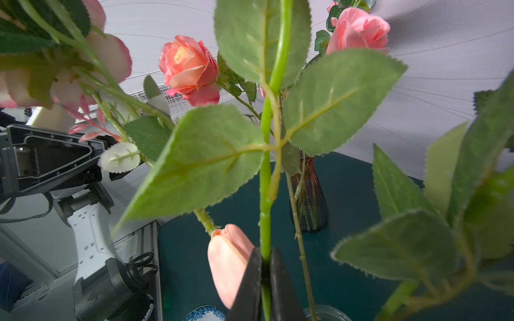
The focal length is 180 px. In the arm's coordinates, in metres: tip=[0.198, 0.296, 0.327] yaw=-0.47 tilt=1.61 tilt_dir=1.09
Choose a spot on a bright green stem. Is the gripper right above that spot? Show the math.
Bright green stem: pixel (265, 181)
Spot straight below the gripper: (261, 260)
Gap right in the picture ≈ 0.011 m
Gap up in the picture ≈ 0.005 m
Picture right, in the arm's axes = (cos(yaw), sin(yaw)) = (cos(-0.47), sin(-0.47)) = (0.892, -0.453)
Picture up, in the arm's axes = (-sin(yaw), cos(yaw)) = (0.453, 0.892)
Move = gap right * picture right + gap up * picture up = 0.011 * (0.892, -0.453) + 0.005 * (0.453, 0.892) = (0.012, -0.001) m
New position = tip + move = (0.198, 0.296) + (0.012, -0.001) = (0.210, 0.295) m
Distance to move = sqrt(0.012^2 + (-0.001)^2) = 0.012 m
Lined up (within 0.02 m)? 0.012 < 0.02, so yes
